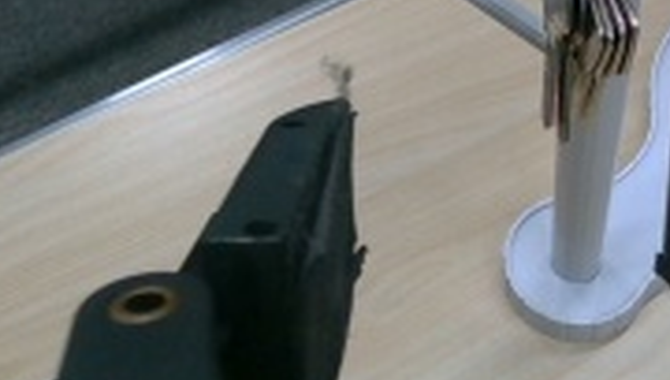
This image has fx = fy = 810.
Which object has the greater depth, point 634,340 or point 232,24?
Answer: Point 232,24.
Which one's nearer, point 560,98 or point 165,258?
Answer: Point 560,98.
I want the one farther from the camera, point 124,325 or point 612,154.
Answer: Point 612,154.
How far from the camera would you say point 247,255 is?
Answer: Around 73mm.
